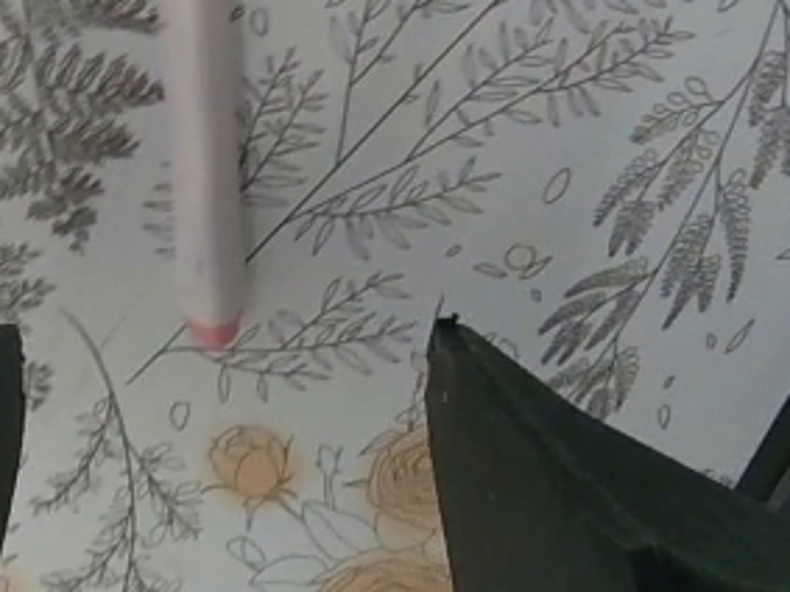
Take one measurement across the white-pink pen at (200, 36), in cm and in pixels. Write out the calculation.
Real size ≈ 1.4 cm
Edges: (162, 40), (237, 34)
Size in pixels = √((237 − 162)² + (40 − 34)²) = 75 px
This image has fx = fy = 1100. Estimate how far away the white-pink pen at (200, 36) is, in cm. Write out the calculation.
Distance from the camera = focal length × real size ÷ size in pixels = 1100 × 1.4 ÷ 75 = 20.5 cm
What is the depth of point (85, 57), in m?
0.203
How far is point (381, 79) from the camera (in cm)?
20.7
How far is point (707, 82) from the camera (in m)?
0.210
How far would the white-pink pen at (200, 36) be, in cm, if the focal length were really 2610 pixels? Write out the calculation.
Distance from the camera = focal length × real size ÷ size in pixels = 2610 × 1.4 ÷ 75 = 48.7 cm
